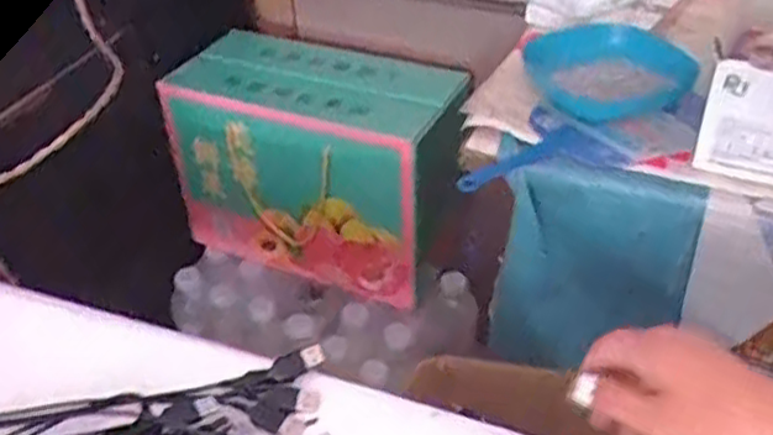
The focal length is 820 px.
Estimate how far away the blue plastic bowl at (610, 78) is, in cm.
72.0
